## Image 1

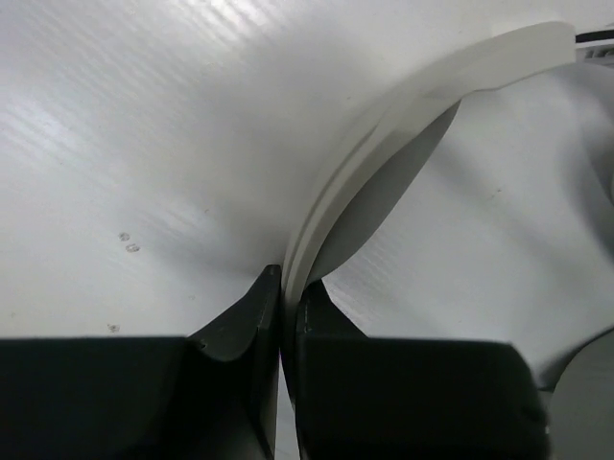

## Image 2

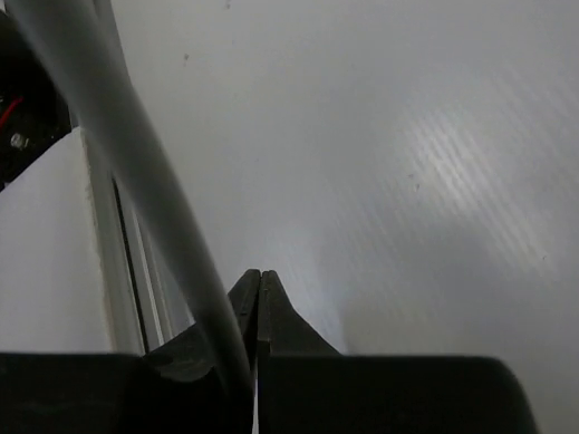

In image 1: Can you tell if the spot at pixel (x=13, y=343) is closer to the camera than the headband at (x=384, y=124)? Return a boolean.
True

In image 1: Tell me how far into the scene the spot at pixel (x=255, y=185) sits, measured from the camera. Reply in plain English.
The z-distance from the camera to the spot at pixel (x=255, y=185) is 0.136 m.

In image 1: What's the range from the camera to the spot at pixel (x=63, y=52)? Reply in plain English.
The spot at pixel (x=63, y=52) is at a depth of 0.114 m.

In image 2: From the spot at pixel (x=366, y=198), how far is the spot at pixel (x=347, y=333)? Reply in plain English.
The straight-line distance between the spot at pixel (x=366, y=198) and the spot at pixel (x=347, y=333) is 0.054 m.

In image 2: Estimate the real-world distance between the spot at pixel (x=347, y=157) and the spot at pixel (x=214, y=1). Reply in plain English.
From the spot at pixel (x=347, y=157) to the spot at pixel (x=214, y=1) it is 0.153 m.

